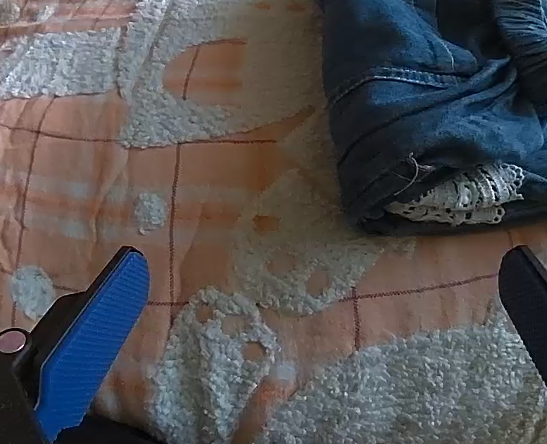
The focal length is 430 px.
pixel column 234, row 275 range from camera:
7 inches
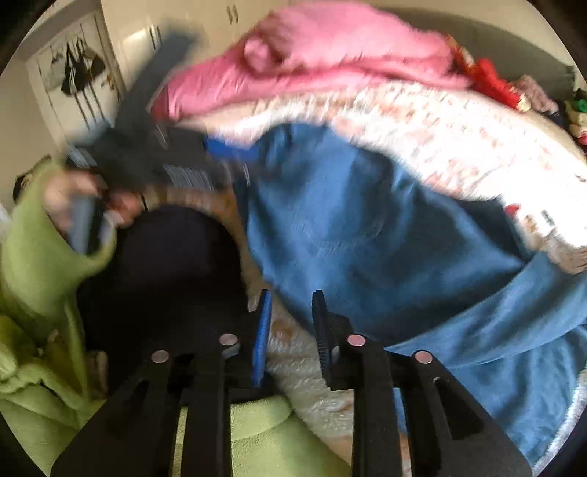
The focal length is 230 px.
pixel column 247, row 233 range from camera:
7 inches
